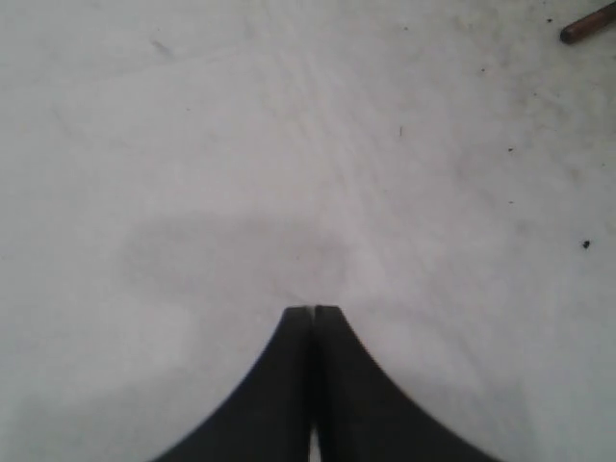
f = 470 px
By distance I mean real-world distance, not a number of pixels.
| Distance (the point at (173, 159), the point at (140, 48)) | 68 millimeters |
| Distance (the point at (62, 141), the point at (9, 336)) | 82 millimeters |
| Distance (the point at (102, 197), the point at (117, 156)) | 21 millimeters |
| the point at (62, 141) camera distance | 203 millimeters |
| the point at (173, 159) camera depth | 204 millimeters |
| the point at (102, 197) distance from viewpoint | 193 millimeters |
